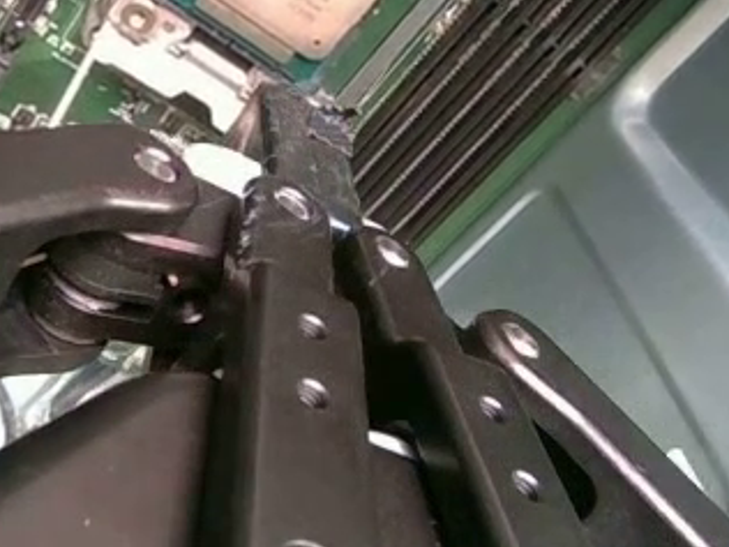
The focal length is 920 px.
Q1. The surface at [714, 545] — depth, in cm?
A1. Around 10.5 centimetres.

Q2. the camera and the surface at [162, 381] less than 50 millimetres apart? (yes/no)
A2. no

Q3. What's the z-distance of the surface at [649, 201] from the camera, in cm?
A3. 22.4 centimetres or so.

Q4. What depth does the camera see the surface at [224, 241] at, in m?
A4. I'd estimate 0.116 metres.

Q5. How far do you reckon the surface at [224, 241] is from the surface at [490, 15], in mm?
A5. I'd say 140 millimetres.

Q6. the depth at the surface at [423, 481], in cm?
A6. Somewhere near 9.4 centimetres.

